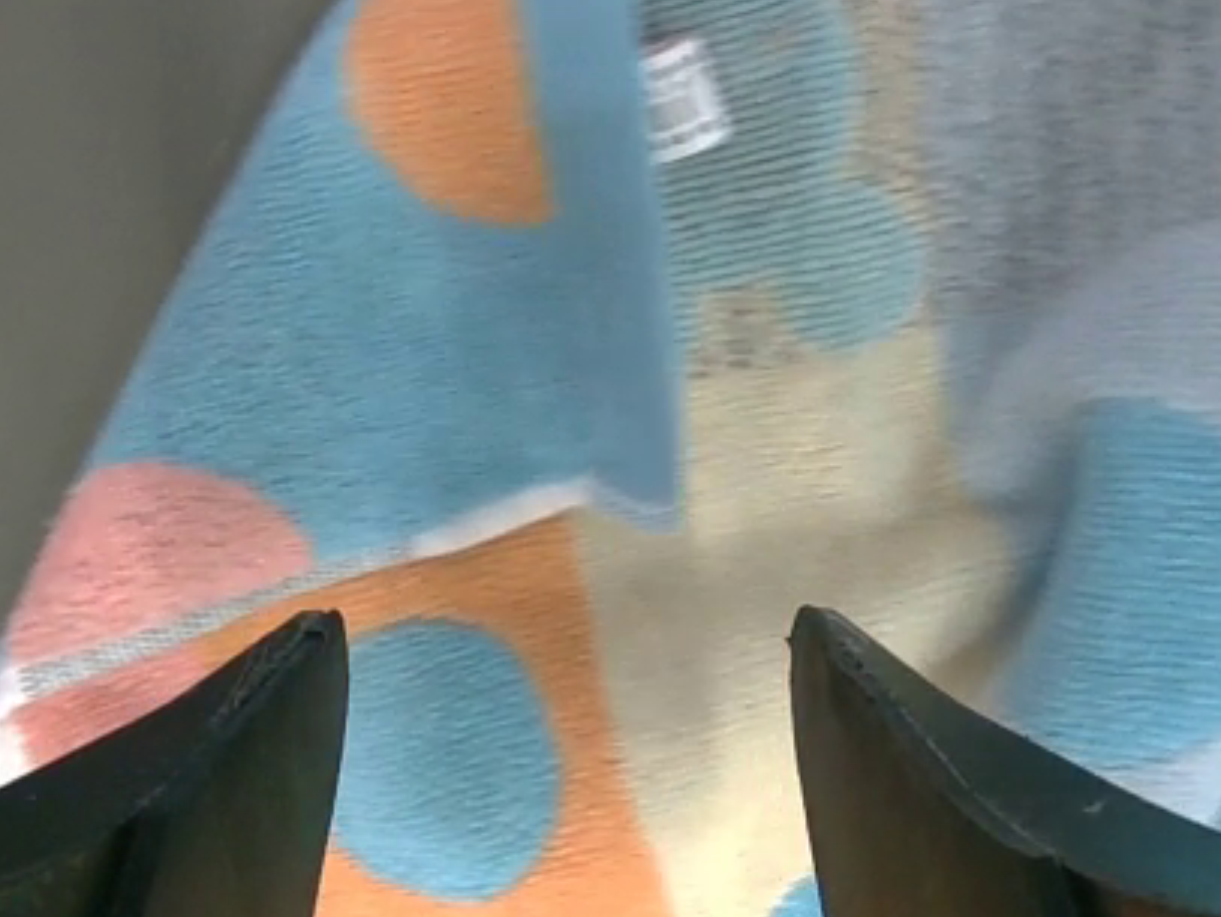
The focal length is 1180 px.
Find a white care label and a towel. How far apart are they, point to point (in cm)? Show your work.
White care label: at (678, 73), depth ≈ 16.1 cm
Towel: at (918, 199), depth ≈ 16.9 cm
Gap in the image plane ≈ 3.9 cm
Depth gap = 16.9 − 16.1 = 0.8 cm
Straight-line distance = √(gap in the image plane² + depth gap²) = √(3.9² + 0.8²) = 4.0 cm
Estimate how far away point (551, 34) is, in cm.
16.0
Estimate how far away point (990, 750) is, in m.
0.100
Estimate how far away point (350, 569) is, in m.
0.175
